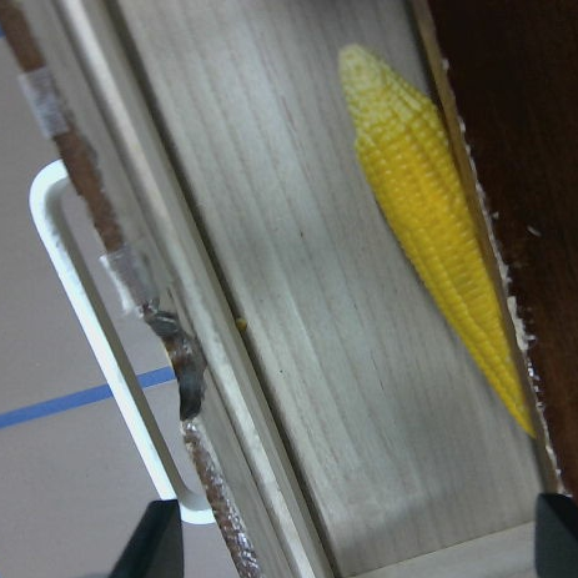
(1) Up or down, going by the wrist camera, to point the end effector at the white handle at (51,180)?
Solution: up
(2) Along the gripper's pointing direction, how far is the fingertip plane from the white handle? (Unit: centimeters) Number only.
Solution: 7
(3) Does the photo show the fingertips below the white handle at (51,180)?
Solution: yes
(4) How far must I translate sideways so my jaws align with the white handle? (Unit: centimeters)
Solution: left by 11
